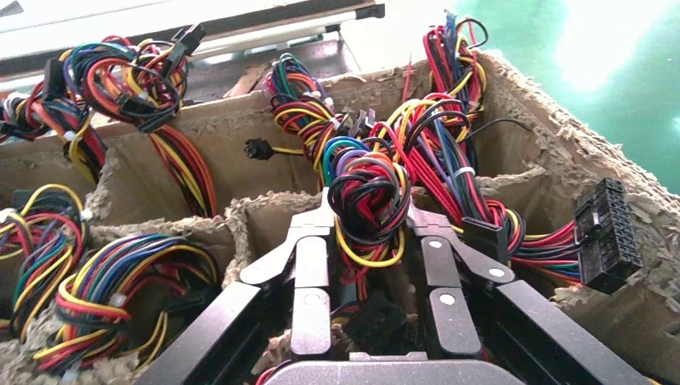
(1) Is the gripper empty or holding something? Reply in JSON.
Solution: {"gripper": "holding something"}
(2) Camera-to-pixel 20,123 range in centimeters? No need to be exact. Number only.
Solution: 22
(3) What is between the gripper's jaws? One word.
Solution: Wires
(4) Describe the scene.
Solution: A gripper with dark and silver-grey jaws holds a coiled bundle of multicoloured wires above a worn, divided cardboard box. More wire bundles with black connectors sit in the compartments or hang over their edges. A shiny green floor is visible at the upper right.
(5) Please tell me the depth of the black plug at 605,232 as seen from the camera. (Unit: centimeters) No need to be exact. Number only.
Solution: 14
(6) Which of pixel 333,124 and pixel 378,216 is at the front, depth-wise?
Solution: pixel 378,216
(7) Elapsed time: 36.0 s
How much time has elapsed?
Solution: 36.0 s
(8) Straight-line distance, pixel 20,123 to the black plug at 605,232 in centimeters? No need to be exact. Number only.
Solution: 33
